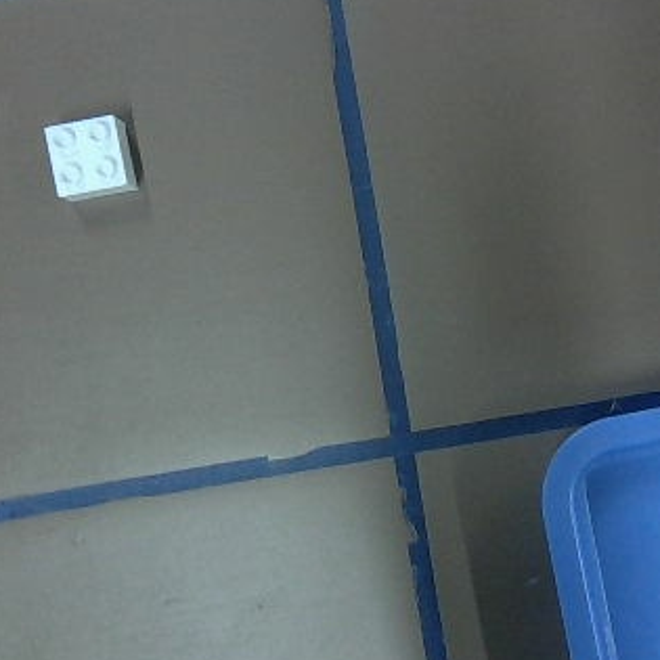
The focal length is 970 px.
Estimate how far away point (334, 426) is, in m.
0.458
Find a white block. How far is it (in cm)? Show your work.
Position in the image: (89, 149)
Edges: (51, 166), (129, 150)
Apparent span = √((129 - 51)² + (166 - 150)²) = 80 px
Actual span ≈ 3.5 cm
Distance from the camera = focal length · actual span / apparent span = 970 · 3.5 / 80 = 42.4 cm
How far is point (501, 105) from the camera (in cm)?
45.5
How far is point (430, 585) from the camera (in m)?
0.460
